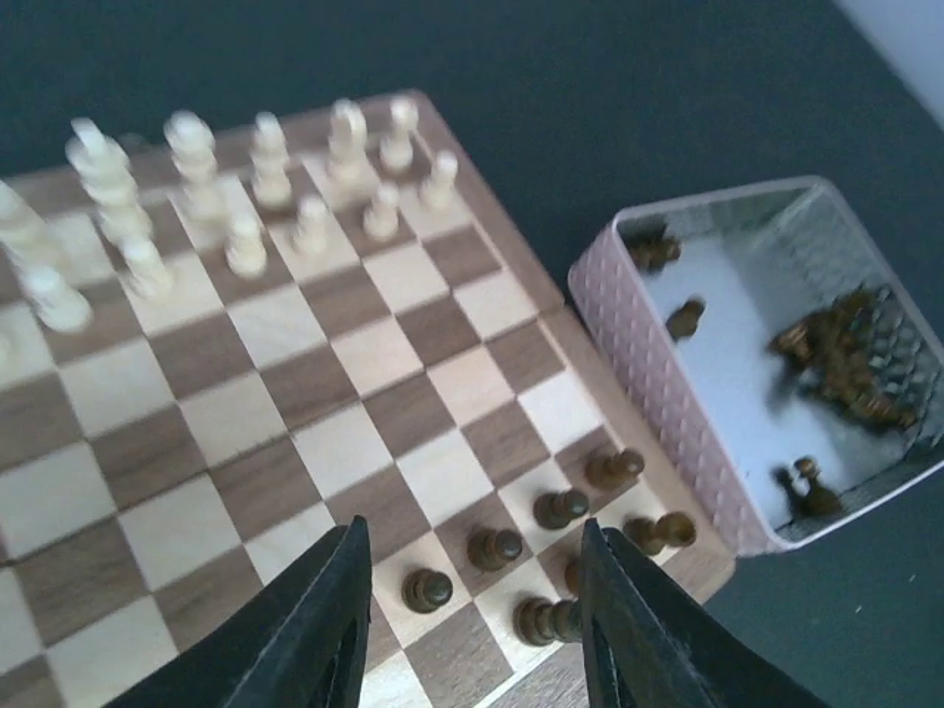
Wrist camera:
The board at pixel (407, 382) is located 0.150 m from the end effector's fingertips.
The gap from the gripper tips to the dark brown pawn at pixel (555, 508) is around 0.132 m.
